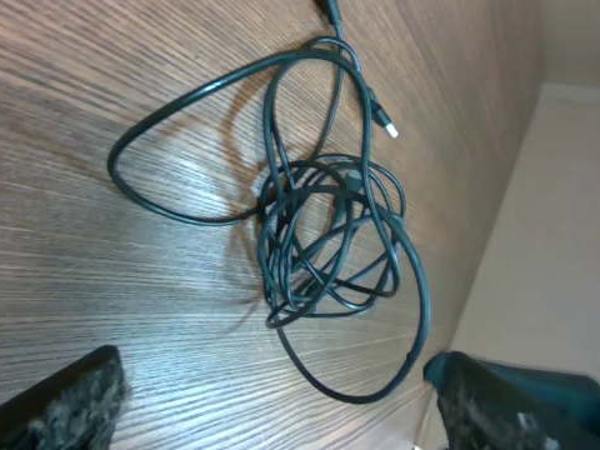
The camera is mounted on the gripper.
Operator: Can you see whether the spot at (x=435, y=361) or the spot at (x=330, y=40) is farther from the camera? Tell me briefly.
Robot: The spot at (x=330, y=40), I'd say.
Operator: The spot at (x=331, y=225) vs the spot at (x=256, y=78): is the first one farther from the camera? Yes or no?
Robot: Yes.
Operator: What's the range from the camera to the spot at (x=433, y=186)? Tell me briefly.
Robot: Maybe 464 millimeters.
